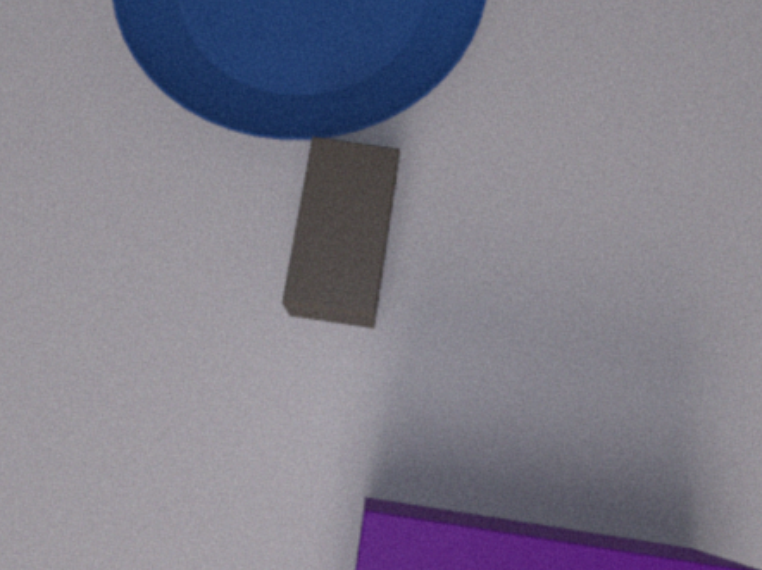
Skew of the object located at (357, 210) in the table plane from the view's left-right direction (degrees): 82 deg
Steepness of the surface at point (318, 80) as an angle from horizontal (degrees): 0 deg
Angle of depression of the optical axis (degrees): 78 deg
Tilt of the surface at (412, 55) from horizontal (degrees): 22 deg
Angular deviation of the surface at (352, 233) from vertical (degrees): 90 deg
